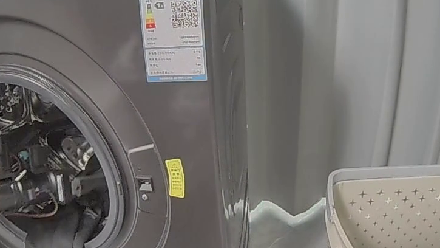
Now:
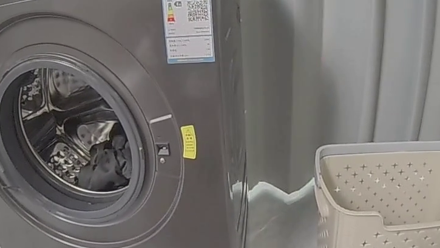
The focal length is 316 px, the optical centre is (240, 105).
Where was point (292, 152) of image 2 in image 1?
[299, 170]
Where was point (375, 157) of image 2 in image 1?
[394, 182]
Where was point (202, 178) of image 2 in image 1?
[192, 216]
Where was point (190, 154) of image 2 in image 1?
[177, 191]
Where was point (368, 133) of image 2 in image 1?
[385, 148]
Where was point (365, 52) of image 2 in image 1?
[381, 60]
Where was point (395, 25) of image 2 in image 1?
[415, 30]
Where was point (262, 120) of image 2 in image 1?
[267, 133]
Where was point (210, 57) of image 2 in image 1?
[200, 74]
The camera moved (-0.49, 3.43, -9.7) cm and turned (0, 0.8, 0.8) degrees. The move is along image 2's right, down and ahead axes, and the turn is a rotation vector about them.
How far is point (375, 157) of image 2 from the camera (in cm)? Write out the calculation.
Match in image 1: (394, 182)
Lens distortion: too large to triangulate
Estimated depth ≈ 71.3 cm
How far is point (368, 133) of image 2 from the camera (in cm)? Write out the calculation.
Match in image 1: (385, 148)
Lens distortion: too large to triangulate
Estimated depth ≈ 103.5 cm
